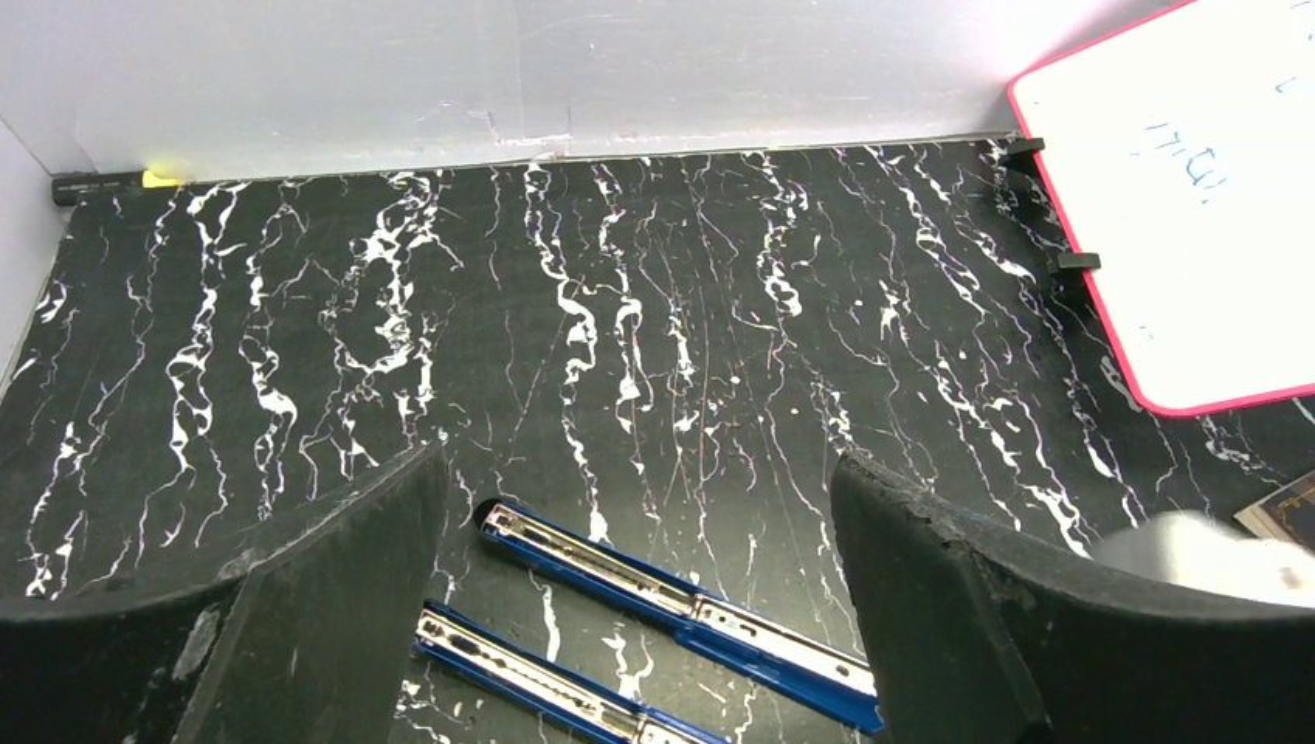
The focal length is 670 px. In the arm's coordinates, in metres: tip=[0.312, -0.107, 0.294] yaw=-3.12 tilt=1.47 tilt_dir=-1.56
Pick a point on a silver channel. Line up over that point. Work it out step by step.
Silver channel: at (728, 619)
Going straight down, the gripper lands at: (594, 685)
Gap right in the picture ≈ 0.074 m
Gap up in the picture ≈ 0.032 m
Picture right, in the arm's axes = (cos(yaw), sin(yaw)) = (cos(-3.12), sin(-3.12)) = (-1.000, -0.022)
Picture up, in the arm's axes = (-sin(yaw), cos(yaw)) = (0.022, -1.000)
Move = gap right * picture right + gap up * picture up = 0.074 * (-1.000, -0.022) + 0.032 * (0.022, -1.000) = (-0.073, -0.034) m
Goal = tip + move = (0.312, -0.107) + (-0.073, -0.034) = (0.239, -0.141) m
Distance to move = sqrt((-0.073)^2 + (-0.034)^2) = 0.081 m
Lined up before moving (within 0.02 m)? 0.081 >= 0.02, so no
